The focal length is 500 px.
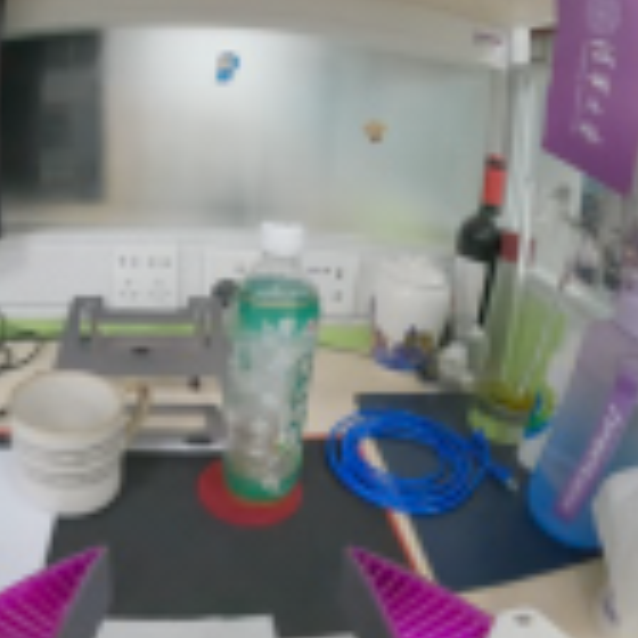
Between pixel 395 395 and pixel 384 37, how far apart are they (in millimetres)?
445

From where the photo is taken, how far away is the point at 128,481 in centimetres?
37.5

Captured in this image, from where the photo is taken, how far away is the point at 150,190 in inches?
23.37

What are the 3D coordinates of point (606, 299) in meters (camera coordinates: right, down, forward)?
(0.306, -0.026, 0.457)

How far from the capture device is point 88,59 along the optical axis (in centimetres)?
50.7

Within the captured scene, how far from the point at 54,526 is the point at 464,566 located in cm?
31.4

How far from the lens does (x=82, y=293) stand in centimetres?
58.5

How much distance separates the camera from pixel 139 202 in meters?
0.595

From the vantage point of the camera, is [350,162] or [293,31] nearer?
[293,31]

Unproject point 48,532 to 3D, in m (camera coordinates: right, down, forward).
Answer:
(-0.192, 0.156, 0.300)

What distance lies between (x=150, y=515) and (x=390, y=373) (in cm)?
37.0

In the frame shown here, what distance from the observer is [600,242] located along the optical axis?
0.465 metres

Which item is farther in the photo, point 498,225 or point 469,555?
point 498,225

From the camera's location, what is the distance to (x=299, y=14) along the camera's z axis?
0.527 meters

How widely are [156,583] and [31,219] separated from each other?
1.642 ft

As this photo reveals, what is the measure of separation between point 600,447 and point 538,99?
471 mm

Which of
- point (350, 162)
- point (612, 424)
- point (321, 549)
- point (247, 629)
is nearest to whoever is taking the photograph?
point (247, 629)

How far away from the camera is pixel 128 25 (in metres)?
0.495

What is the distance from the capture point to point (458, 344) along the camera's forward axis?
544mm

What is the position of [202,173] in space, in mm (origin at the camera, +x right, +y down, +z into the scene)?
(-141, -185, 599)

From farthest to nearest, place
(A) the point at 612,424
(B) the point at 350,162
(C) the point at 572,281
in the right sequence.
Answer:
(B) the point at 350,162
(C) the point at 572,281
(A) the point at 612,424

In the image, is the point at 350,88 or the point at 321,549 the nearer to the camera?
the point at 321,549

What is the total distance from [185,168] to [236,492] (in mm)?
407
